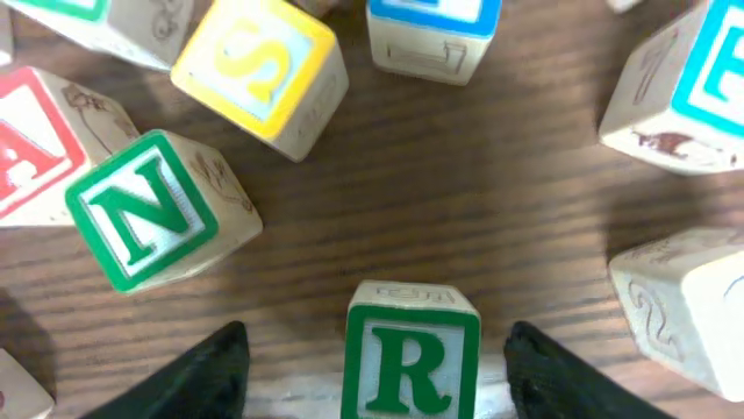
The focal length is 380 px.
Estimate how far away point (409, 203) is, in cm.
11.7
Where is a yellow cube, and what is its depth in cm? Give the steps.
Location: (259, 68)
Edges: (200, 24), (335, 109)
Size in the image = √((335 − 200)² + (109 − 24)²) = 160 px
True size ≈ 4.0 cm
Depth = focal length × true size ÷ size in the image = 380 × 4.0 ÷ 160 = 9.5 cm
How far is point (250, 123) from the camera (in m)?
0.088
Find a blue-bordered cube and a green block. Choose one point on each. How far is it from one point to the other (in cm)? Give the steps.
Blue-bordered cube: at (430, 34), depth ≈ 8.9 cm
Green block: at (414, 320), depth ≈ 8.5 cm
Difference in the image plane ≈ 6.7 cm
Depth difference = 8.9 − 8.5 = 0.4 cm
Total distance = √(difference in the image plane² + depth difference²) = √(6.7² + 0.4²) = 6.7 cm
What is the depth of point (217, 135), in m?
0.119
